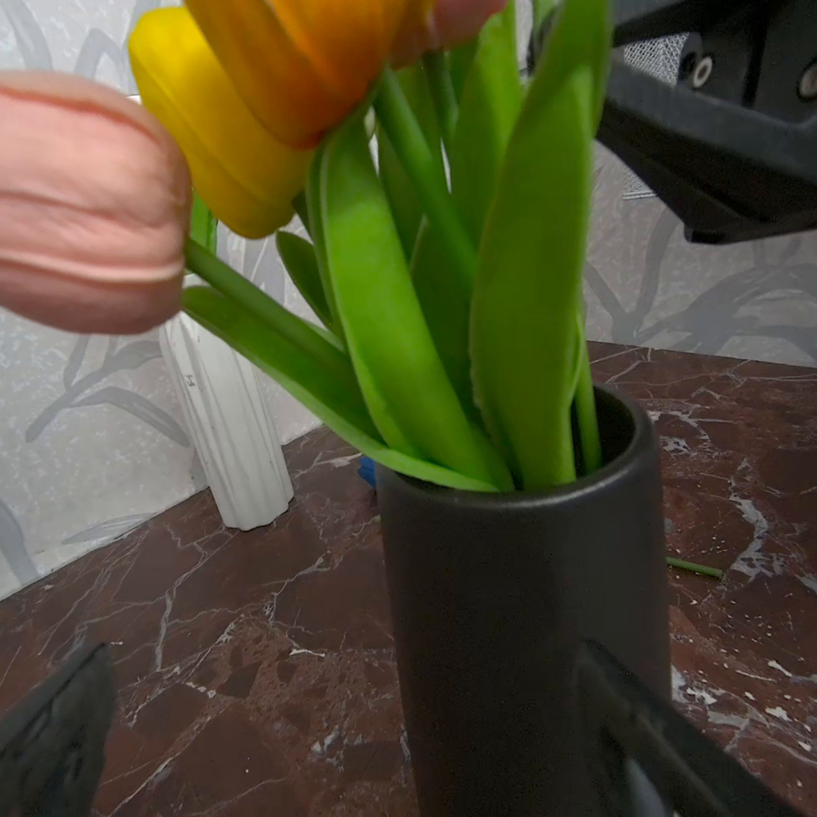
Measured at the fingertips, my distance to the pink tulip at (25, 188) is 95 mm.
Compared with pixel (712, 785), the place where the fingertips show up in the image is higher.
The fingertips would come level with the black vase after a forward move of 11 mm.
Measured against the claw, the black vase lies right.
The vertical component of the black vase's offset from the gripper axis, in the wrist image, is 13 mm up.
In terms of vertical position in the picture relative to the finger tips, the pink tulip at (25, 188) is further up.
